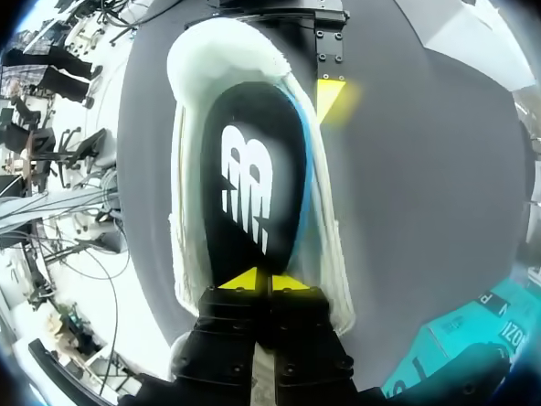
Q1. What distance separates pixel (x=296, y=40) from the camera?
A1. Maybe 13.9cm.

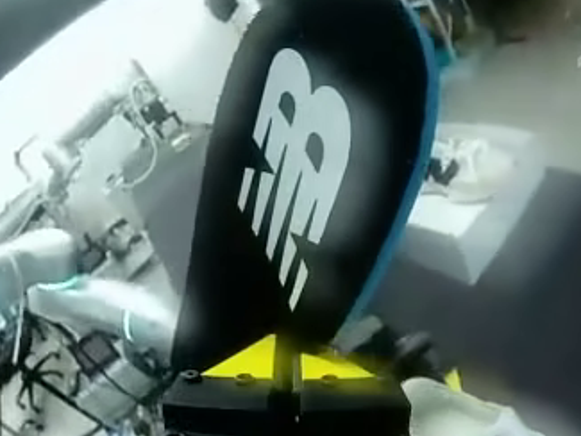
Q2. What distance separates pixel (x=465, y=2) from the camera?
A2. Maybe 285.2cm.

